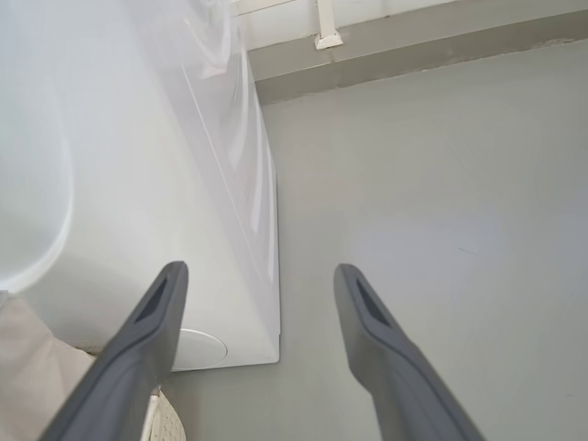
Input: Depth estimate for pixel <277, 350>, please.
A. 29.8 cm
B. 44.1 cm
Output: B
Input: Depth estimate for pixel <4, 261>, please.
A. 15.2 cm
B. 32.3 cm
Output: B
Input: Depth estimate for pixel <565, 195>, please.
A. 32.3 cm
B. 56.3 cm
Output: B
Input: Depth estimate for pixel <96, 255>, please.
A. 63.7 cm
B. 29.7 cm
C. 20.3 cm
D. 43.5 cm
Output: B
